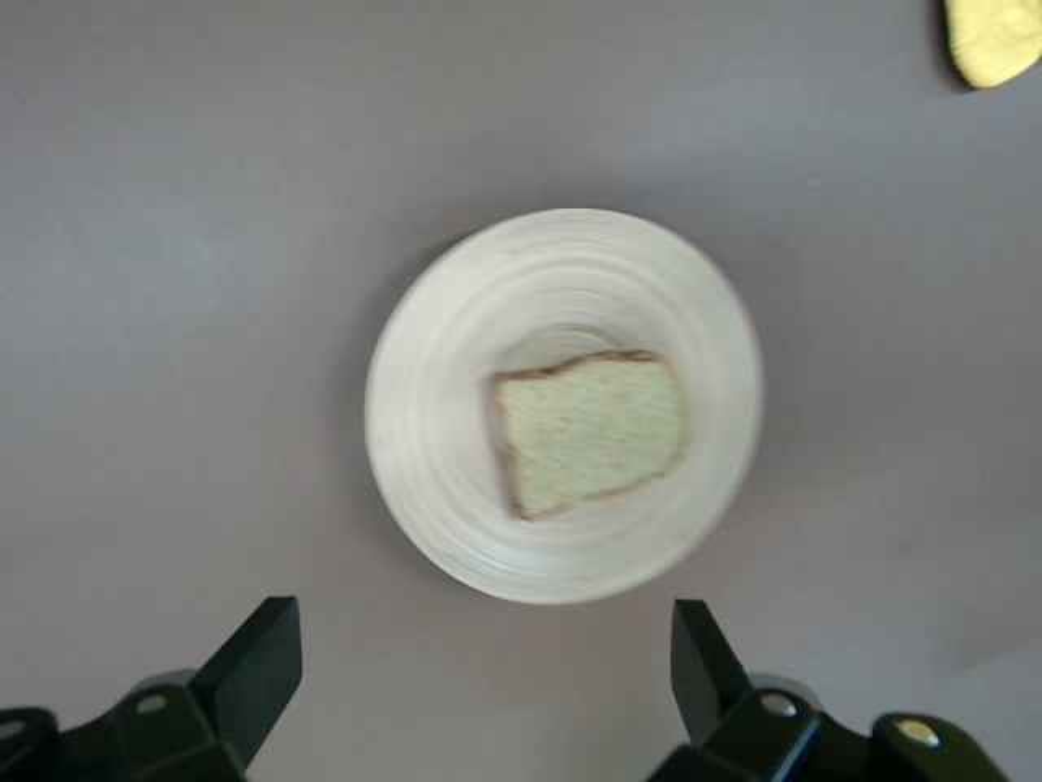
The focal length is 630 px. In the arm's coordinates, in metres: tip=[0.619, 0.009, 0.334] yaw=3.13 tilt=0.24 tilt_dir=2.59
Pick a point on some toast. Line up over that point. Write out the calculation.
Toast: at (590, 430)
Going straight down, the gripper lands at: (426, 399)
Gap right in the picture: about 0.122 m
Gap up in the picture: about -0.032 m
Picture right, in the arm's axes = (cos(yaw), sin(yaw)) = (cos(3.13), sin(3.13)) = (-1.000, 0.012)
Picture up, in the arm's axes = (-sin(yaw), cos(yaw)) = (-0.012, -1.000)
Move = gap right * picture right + gap up * picture up = 0.122 * (-1.000, 0.012) + (-0.032) * (-0.012, -1.000) = (-0.122, 0.033) m
Target = tip + move = (0.619, 0.009) + (-0.122, 0.033) = (0.497, 0.042) m
Distance to move = sqrt((-0.122)^2 + 0.033^2) = 0.126 m
Lined up before the move (within 0.02 m)? 0.126 >= 0.02, so no
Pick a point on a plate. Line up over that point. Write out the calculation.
Plate: at (442, 326)
Going straight down, the gripper lands at: (426, 399)
Gap right in the picture: about 0.013 m
Gap up in the picture: about 0.052 m
Picture right, in the arm's axes = (cos(yaw), sin(yaw)) = (cos(3.13), sin(3.13)) = (-1.000, 0.012)
Picture up, in the arm's axes = (-sin(yaw), cos(yaw)) = (-0.012, -1.000)
Move = gap right * picture right + gap up * picture up = 0.013 * (-1.000, 0.012) + 0.052 * (-0.012, -1.000) = (-0.014, -0.052) m
Target = tip + move = (0.619, 0.009) + (-0.014, -0.052) = (0.605, -0.043) m
Distance to move = sqrt((-0.014)^2 + (-0.052)^2) = 0.054 m
Lined up before the move (within 0.02 m)? 0.054 >= 0.02, so no
